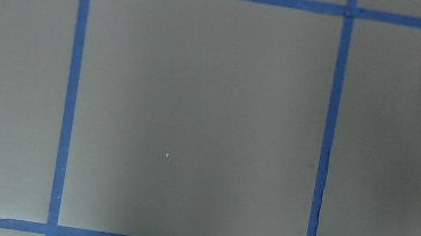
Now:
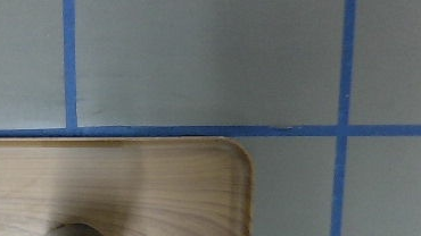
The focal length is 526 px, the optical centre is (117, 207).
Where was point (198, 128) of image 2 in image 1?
out of view
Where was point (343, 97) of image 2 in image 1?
[54, 198]
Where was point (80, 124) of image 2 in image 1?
out of view
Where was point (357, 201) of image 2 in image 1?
out of view
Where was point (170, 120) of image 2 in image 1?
out of view
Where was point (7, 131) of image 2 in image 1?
out of view
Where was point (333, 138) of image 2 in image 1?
out of view
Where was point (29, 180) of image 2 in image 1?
out of view
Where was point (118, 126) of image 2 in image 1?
out of view
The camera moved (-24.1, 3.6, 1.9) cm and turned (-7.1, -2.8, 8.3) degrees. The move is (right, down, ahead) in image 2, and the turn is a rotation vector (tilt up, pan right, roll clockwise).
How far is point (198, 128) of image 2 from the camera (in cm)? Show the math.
Same point in image 1: out of view, so can't triangulate
Depth by eye ≈ 47.4 cm
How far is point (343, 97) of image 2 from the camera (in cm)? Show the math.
Same point in image 1: (54, 198)
Lens distortion: small
Without the rotation = (54, 198) rotated by (7.1, 2.8, -8.3) degrees = (74, 140)
Disparity in x = 74 − 343 = -269 px
Pixels from centre = 74 − 117 = -43 px
Depth = (focal length × move right − pixels from centre × move ahead) ÷ disparity = (526 × (-24.1) − (-43) × 1.9) ÷ (-269) = (-12676.6 − (-81.7)) ÷ (-269) = -12594.9 ÷ (-269) = 46.8 cm
